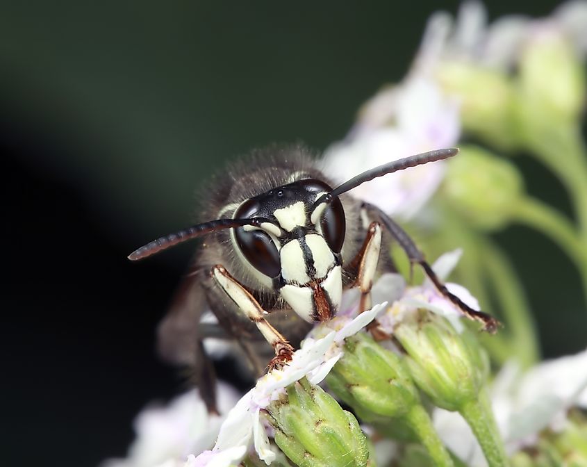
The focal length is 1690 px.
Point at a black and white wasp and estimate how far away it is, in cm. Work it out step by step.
Pixel: (281, 257)
Edges: (159, 329), (456, 151)
Apparent span = sqrt((456 - 159)^2 + (329 - 151)^2) = 346 px
Physical span: about 1.3 cm
Depth = focal length * physical span / apparent span = 1690 * 1.3 / 346 = 6.3 cm
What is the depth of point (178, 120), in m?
0.107
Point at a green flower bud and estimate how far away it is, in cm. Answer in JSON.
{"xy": [442, 359], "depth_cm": 6.5}
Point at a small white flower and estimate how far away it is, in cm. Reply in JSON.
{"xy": [396, 140], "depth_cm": 8.7}
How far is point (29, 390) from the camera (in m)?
0.111
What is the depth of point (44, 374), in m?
0.113
